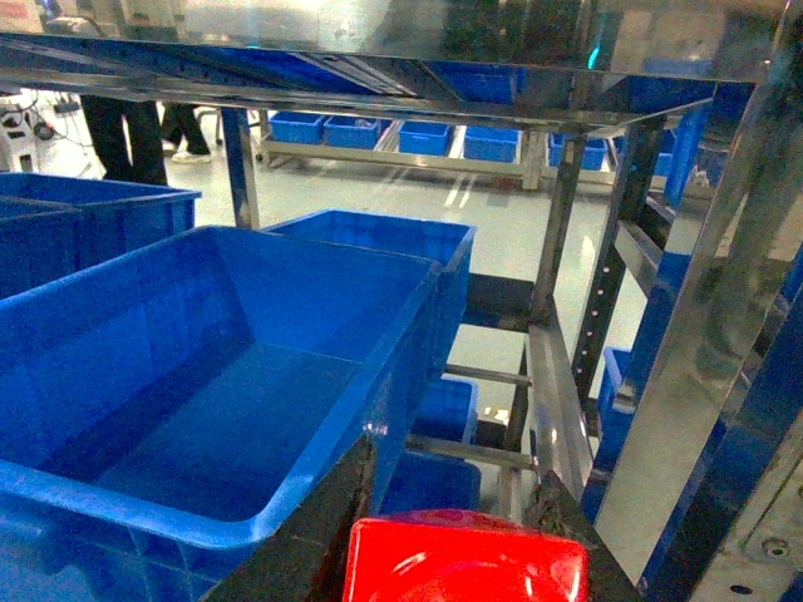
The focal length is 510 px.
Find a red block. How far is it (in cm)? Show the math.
Pixel: (430, 554)
Edge pixels: (349, 556), (586, 556)
Size in the image = 586 - 349 = 237 px
True size ≈ 3.0 cm
Distance from the camera = focal length * true size / size in the image = 510 * 3.0 / 237 = 6.5 cm
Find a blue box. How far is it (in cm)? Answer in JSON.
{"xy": [188, 381], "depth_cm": 60.5}
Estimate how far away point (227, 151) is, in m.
1.012
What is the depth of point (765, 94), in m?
0.168
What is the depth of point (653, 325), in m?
0.245
